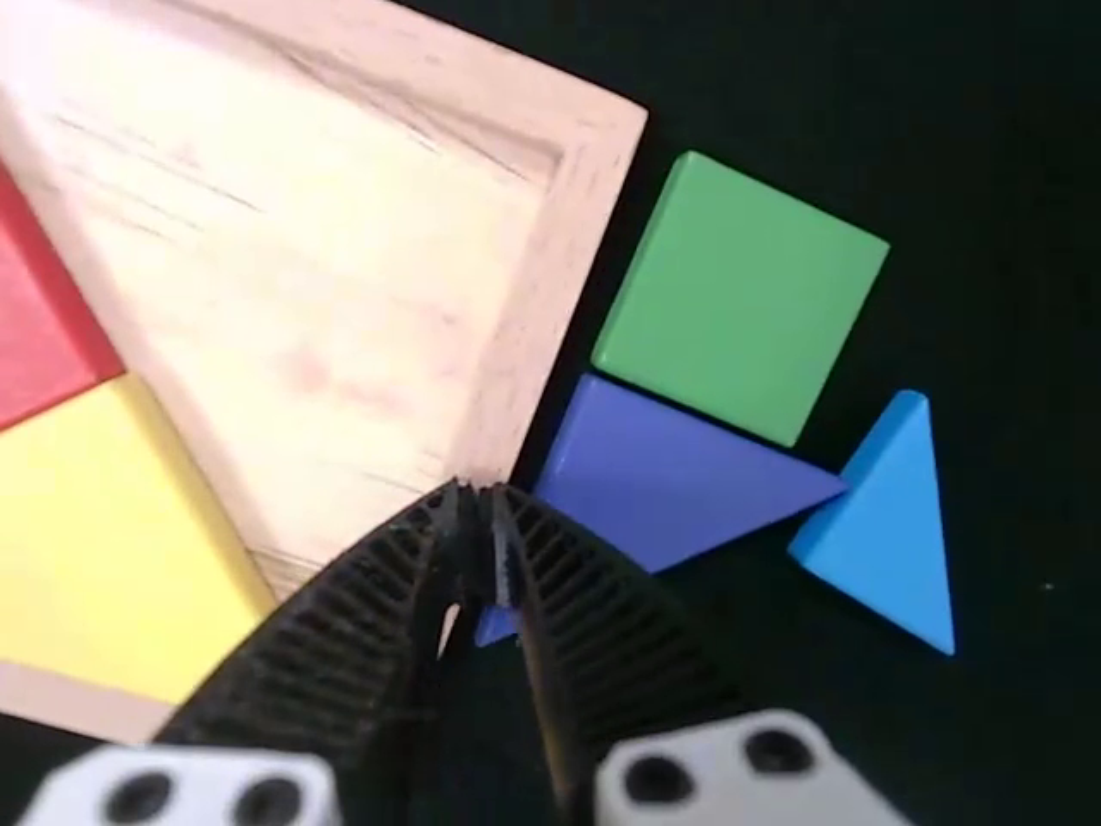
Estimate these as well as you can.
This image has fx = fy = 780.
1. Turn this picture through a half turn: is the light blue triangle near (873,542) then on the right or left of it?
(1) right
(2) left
2
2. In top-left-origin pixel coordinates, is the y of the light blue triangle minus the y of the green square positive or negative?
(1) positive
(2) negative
1
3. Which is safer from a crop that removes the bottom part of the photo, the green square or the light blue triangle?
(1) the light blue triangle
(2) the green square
2
